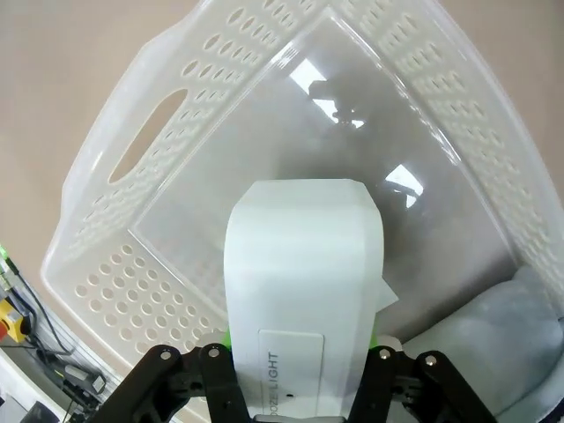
Based on this photo, what's the distance between pixel 371,362 and the box at 304,264? I need it in centimetres. Just the number.
4.4
Say whether the box at 304,264 is located less than 10 cm from the camera that shot this.
Yes.
Please identify which of pixel 150,19 and pixel 174,292 is nearest the camera.
pixel 150,19
Estimate how far pixel 369,277 lies from pixel 237,144 in the physical scene. I need it in centimetres. Just the number.
11.8
As seen in the photo, which lies farther from the camera: pixel 310,18 or pixel 371,362?
pixel 310,18
Camera distance of pixel 508,285? I need it in centimetres. Just the number.
14.4
